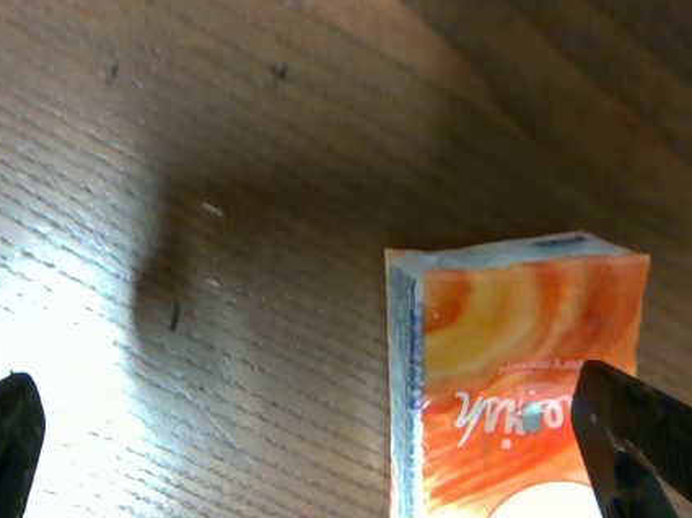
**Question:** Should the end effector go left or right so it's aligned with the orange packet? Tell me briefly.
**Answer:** Going by the photo, right.

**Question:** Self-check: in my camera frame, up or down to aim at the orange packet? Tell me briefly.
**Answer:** Up, in its own frame.

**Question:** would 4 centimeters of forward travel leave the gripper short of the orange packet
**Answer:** No

